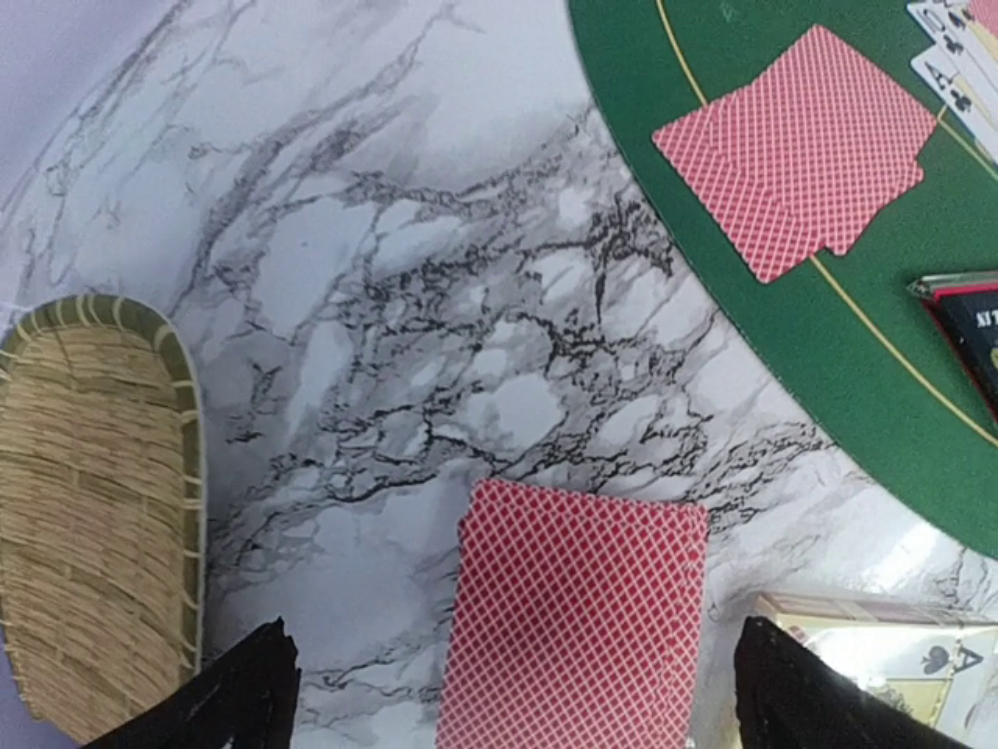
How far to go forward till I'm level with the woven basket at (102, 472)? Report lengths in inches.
3.4 in
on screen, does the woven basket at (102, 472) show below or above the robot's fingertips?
above
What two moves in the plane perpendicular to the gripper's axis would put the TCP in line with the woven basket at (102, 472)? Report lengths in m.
0.179 m to the left, then 0.023 m down
